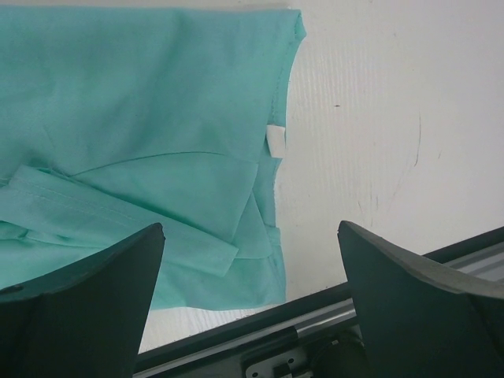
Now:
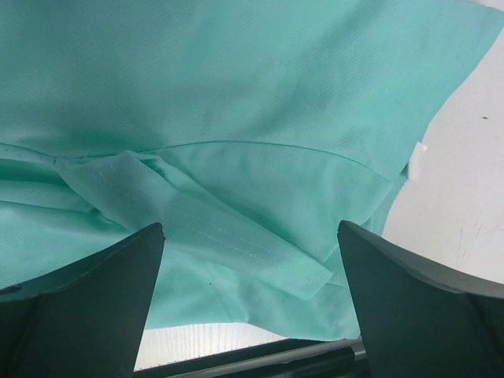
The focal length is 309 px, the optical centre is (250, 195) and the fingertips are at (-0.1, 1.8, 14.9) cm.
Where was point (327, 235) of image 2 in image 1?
[225, 217]
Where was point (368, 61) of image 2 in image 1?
[192, 77]
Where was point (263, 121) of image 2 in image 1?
[132, 142]
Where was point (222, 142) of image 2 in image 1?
[108, 165]
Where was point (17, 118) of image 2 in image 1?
out of view
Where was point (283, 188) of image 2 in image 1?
[172, 188]
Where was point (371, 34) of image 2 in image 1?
[189, 57]
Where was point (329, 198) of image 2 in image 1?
[211, 186]
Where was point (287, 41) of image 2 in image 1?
[130, 78]
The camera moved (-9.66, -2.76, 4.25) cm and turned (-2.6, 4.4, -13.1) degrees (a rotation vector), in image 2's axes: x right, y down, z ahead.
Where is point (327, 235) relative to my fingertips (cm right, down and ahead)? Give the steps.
In image 1: (225, 217)
Lens distortion: small
Corrected for the turn = (225, 217) rotated by (2.6, -4.4, 13.1) degrees = (198, 194)
Parallax in x = 198 - 327 = -129 px
Pixels from centre = 198 - 250 = -52 px
Depth = (focal length * move right - pixels from centre * move ahead) / parallax = (309 * (-9.66) - (-52) * 4.25) / (-129) = (-2984.94 - (-221)) / (-129) = -2763.94 / (-129) = 21.4 cm
Right of the camera = (x - centre x) * depth / focal length = (327 - 250) * 21.4 / 309 = 5.3 cm
Down from the camera = (y - centre y) * depth / focal length = (235 - 195) * 21.4 / 309 = 2.8 cm
From the fingertips = (right, down, depth) - fingertips = (5.3, 2.8, 21.4) - (-0.1, 1.8, 14.9) = (5.4, 1.0, 6.5) cm
Between the fingers? no
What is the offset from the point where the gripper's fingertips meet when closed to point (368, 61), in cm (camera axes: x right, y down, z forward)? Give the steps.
In image 1: (192, 77)
Lens distortion: small
Corrected for the turn = (192, 77) rotated by (2.6, -4.4, 13.1) degrees = (197, 46)
Parallax in x = 197 - 368 = -171 px
Pixels from centre = 197 - 250 = -53 px
Depth = (focal length * move right - pixels from centre * move ahead) / parallax = (309 * (-9.66) - (-53) * 4.25) / (-171) = (-2984.94 - (-225.25)) / (-171) = -2759.69 / (-171) = 16.1 cm
Right of the camera ~ 6.3 cm
Down from the camera ~ -7.1 cm
From the fingertips = (right, down, depth) - fingertips = (6.3, -7.1, 16.1) - (-0.1, 1.8, 14.9) = (6.4, -8.9, 1.2) cm
Between the fingers? no
